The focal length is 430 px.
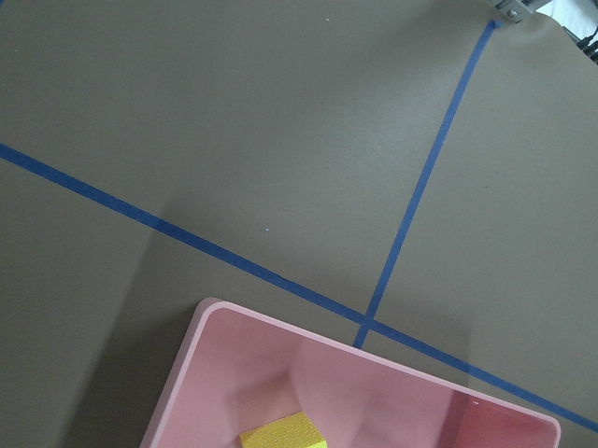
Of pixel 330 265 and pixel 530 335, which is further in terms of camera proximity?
pixel 530 335

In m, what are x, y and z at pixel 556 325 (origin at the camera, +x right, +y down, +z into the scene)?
(0.296, 0.115, 0.497)

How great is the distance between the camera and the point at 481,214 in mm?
464

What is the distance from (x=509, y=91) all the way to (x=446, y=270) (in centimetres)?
21.2

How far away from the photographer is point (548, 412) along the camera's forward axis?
1.620 feet

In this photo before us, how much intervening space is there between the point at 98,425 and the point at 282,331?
16.8cm

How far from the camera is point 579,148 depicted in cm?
50.6

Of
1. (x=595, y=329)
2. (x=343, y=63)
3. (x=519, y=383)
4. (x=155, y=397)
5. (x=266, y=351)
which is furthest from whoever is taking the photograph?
(x=595, y=329)

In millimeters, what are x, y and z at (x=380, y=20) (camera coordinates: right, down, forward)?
(81, -205, 431)

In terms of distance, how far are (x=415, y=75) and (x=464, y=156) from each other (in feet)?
0.327

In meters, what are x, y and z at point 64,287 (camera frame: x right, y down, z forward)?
(-0.186, 0.049, 0.345)

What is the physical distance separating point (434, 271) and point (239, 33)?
29.9 cm

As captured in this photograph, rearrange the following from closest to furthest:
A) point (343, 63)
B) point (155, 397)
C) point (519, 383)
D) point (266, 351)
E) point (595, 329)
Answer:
point (155, 397) < point (266, 351) < point (343, 63) < point (519, 383) < point (595, 329)

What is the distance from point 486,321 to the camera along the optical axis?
46.7 centimetres

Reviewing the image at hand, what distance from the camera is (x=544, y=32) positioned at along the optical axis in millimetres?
492

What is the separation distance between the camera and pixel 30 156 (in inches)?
13.34

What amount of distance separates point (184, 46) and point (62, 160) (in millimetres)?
140

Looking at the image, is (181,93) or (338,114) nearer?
(181,93)

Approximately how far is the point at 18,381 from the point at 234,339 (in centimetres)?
17.0

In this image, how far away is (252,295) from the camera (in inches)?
15.37

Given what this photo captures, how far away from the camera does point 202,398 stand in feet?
1.233

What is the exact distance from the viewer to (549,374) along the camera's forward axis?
0.495 metres
